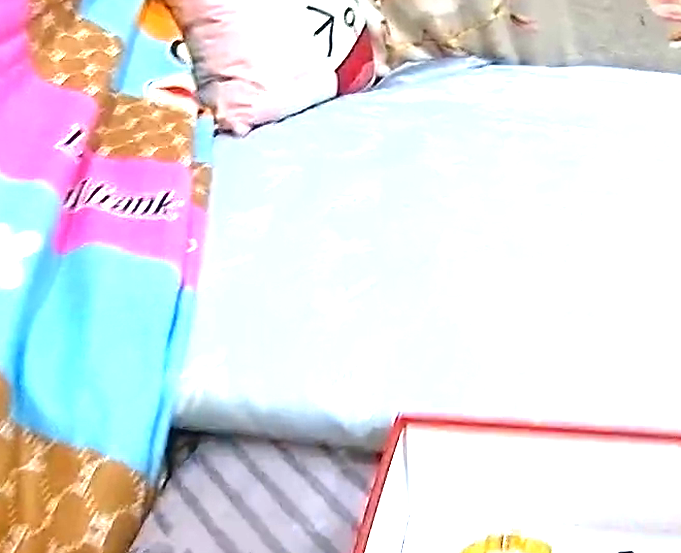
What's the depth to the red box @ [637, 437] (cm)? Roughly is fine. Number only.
23
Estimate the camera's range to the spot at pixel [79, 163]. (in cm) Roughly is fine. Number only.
45
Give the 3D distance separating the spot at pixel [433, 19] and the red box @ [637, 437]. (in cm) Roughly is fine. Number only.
88
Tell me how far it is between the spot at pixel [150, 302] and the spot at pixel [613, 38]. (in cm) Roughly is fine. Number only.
85
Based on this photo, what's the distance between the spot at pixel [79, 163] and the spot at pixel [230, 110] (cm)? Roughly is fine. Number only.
32
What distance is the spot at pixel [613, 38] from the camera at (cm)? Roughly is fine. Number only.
90
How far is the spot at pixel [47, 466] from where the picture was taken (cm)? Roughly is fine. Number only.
31
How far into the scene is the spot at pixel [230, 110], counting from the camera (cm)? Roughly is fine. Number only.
75
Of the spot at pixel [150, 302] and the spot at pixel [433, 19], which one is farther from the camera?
spot at pixel [433, 19]
